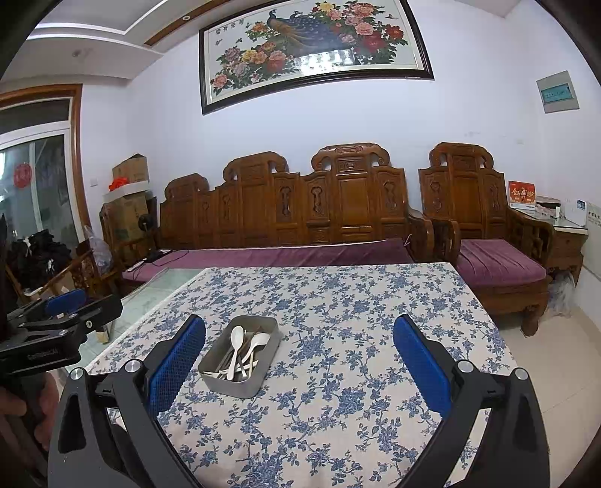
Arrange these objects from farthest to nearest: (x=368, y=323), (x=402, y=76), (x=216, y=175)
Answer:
(x=216, y=175), (x=402, y=76), (x=368, y=323)

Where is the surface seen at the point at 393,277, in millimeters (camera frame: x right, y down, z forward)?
(327, 82, 750)

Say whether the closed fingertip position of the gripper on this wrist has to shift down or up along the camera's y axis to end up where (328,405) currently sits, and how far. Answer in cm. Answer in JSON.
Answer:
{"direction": "down", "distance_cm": 23.3}

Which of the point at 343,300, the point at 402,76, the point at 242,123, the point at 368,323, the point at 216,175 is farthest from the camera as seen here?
the point at 216,175

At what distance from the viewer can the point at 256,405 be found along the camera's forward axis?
1.165ft

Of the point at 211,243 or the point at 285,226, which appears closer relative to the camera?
the point at 285,226

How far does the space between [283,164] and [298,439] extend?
1573 mm

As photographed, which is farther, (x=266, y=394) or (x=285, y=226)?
(x=285, y=226)

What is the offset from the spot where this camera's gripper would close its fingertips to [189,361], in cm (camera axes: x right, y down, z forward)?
(-5.3, 1.4, -3.8)

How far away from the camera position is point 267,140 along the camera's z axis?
1540 millimetres

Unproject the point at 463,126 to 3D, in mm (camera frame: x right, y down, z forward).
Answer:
(1138, -881, 1119)

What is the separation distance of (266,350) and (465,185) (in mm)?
1547

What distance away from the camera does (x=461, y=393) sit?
5.3 cm

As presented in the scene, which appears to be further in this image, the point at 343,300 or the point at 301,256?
the point at 301,256

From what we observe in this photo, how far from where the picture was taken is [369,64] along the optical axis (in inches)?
45.06

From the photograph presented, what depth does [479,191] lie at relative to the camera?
3.846ft

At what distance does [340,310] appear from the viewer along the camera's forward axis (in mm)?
622

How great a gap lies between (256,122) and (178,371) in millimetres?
1783

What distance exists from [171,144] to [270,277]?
69.68 inches

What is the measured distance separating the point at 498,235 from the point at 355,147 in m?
1.176

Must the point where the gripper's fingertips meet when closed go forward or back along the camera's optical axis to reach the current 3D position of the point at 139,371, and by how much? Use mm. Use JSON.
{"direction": "back", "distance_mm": 66}

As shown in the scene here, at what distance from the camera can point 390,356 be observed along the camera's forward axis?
431 mm

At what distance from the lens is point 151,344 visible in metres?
0.535

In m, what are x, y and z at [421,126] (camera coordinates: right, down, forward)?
(0.819, -0.850, 1.225)

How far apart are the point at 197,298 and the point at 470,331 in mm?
867

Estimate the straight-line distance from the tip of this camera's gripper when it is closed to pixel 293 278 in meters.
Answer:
0.722

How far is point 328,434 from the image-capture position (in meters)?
0.286
